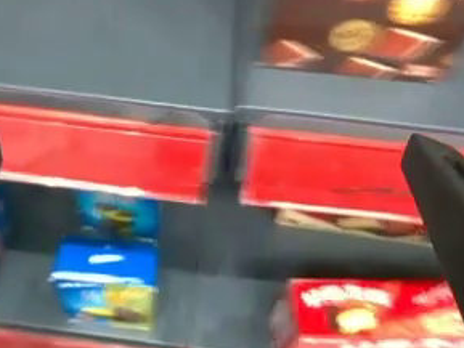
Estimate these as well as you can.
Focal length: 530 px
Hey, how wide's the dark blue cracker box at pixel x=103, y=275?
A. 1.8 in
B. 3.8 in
B
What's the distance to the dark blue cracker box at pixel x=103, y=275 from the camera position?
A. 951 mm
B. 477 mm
B
